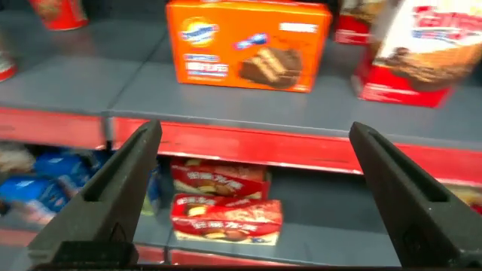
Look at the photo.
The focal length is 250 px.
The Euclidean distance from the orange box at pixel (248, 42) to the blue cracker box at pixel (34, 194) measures 56cm.
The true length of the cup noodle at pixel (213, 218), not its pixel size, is 24cm.
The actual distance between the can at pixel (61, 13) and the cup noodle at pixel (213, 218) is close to 49cm.
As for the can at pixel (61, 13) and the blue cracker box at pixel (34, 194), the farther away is the blue cracker box.
